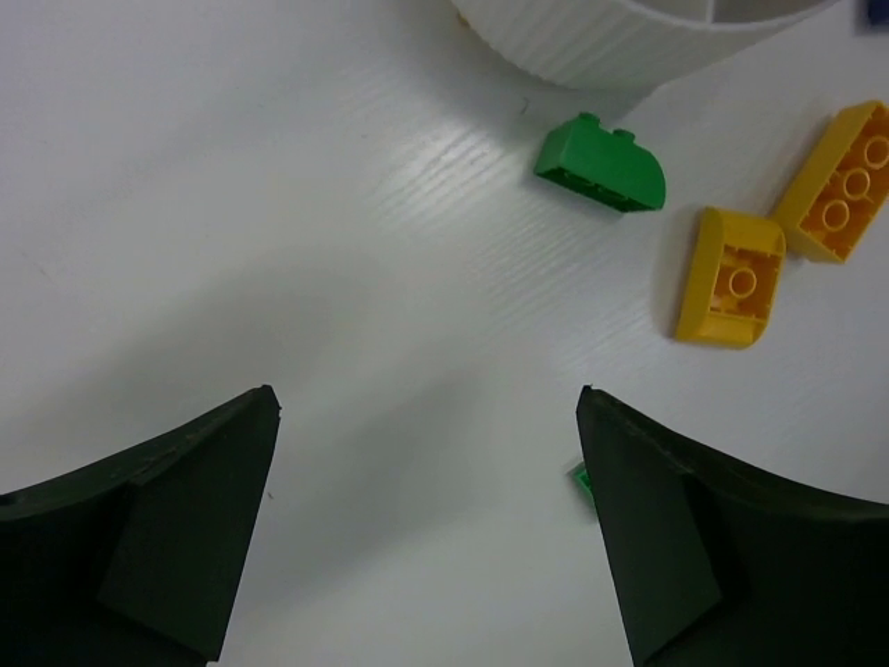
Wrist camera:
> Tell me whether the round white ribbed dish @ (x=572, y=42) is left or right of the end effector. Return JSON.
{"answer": "right"}
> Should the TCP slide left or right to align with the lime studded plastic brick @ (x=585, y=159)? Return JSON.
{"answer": "right"}
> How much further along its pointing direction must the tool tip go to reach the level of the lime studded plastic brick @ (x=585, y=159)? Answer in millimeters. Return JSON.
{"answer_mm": 103}
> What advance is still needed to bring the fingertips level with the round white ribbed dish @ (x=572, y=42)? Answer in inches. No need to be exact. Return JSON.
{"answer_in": 4}
